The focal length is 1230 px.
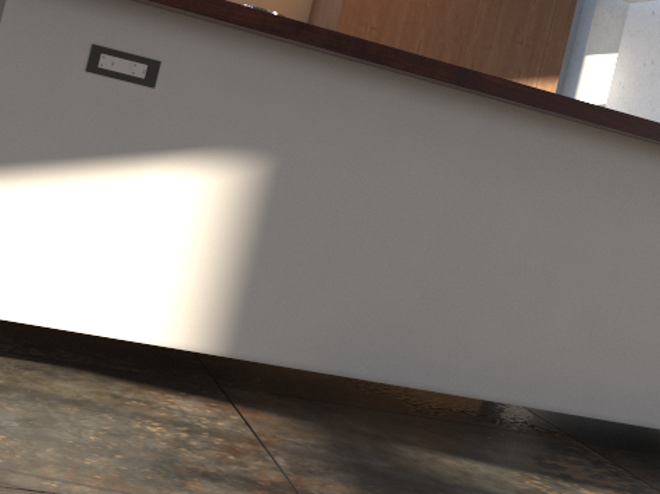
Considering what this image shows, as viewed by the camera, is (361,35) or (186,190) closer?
(186,190)

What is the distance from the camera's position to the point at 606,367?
3.46 metres

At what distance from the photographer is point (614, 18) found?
15.3 meters

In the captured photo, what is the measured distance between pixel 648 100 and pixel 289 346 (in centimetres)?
1365

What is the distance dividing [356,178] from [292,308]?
0.37 m

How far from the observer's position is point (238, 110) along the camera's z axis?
10.2 ft

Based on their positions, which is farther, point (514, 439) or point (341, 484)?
point (514, 439)

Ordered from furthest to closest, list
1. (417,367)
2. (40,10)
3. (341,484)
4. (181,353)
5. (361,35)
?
(361,35)
(181,353)
(417,367)
(40,10)
(341,484)

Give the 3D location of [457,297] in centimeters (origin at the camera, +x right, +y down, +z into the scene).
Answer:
(34, 14, 332)

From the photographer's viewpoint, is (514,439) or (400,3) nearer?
(514,439)

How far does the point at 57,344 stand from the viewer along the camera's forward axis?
11.3 ft

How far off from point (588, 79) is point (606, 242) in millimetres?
12328

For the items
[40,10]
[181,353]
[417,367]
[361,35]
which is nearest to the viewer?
[40,10]

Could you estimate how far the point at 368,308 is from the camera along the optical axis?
10.7 ft

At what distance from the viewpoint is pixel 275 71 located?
311cm

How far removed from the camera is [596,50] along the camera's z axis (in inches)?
602

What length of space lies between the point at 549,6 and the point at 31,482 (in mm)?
3921

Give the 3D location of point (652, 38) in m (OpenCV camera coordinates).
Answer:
(4.27, -2.78, 15.88)

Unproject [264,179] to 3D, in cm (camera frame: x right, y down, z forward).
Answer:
(-16, -17, 314)

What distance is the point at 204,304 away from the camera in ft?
10.3

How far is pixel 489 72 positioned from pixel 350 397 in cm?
234

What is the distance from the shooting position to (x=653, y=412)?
3.52 meters

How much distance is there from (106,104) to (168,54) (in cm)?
19
